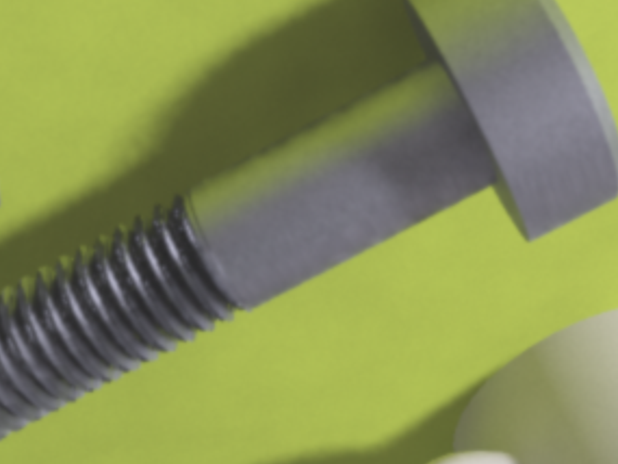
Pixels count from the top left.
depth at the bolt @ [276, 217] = 14.4 centimeters
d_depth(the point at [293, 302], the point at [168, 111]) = 3.7 centimeters
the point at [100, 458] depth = 21.4 centimeters
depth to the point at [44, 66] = 14.9 centimeters
